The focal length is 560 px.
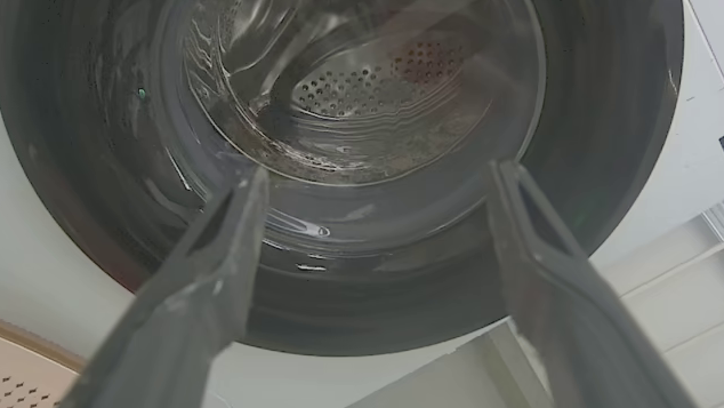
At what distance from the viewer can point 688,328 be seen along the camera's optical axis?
166.5 centimetres

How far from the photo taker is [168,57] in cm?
44.4

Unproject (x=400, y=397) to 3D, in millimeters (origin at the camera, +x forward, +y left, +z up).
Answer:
(1268, -85, -421)

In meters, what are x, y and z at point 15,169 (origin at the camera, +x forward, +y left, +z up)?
(0.469, 0.286, 0.028)

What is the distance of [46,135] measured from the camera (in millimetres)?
419

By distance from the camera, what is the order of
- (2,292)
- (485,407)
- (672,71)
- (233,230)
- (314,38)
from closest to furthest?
1. (233,230)
2. (672,71)
3. (314,38)
4. (2,292)
5. (485,407)

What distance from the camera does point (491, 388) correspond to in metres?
1.74

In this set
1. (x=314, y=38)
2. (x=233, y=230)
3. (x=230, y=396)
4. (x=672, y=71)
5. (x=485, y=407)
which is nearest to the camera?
(x=233, y=230)

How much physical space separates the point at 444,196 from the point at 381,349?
6.14 inches

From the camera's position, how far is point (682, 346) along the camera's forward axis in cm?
166.7

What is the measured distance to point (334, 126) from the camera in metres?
0.52

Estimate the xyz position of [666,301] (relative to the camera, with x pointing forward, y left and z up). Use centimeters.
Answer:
(169.7, -92.9, -29.9)

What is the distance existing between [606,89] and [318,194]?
28.3 cm

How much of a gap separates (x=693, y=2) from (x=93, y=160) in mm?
481

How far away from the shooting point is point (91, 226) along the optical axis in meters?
0.46

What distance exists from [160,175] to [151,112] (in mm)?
52

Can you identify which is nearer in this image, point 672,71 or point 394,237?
point 672,71

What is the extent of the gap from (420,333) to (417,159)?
0.16 metres

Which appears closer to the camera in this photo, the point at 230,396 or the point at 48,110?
the point at 48,110

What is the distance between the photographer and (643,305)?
1729mm

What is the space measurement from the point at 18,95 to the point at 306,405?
0.44 metres

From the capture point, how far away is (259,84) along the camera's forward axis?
0.49 metres

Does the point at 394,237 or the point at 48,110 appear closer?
the point at 48,110
